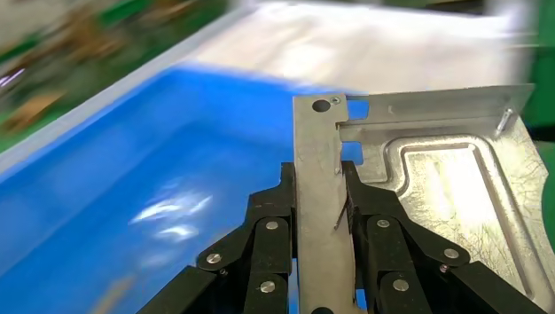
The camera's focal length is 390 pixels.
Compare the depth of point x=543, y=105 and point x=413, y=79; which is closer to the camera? point x=413, y=79
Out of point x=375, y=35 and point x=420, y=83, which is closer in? point x=420, y=83
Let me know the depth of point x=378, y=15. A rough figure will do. 68cm
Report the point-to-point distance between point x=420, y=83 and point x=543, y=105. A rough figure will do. 99cm
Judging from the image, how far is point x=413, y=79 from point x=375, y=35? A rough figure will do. 16cm
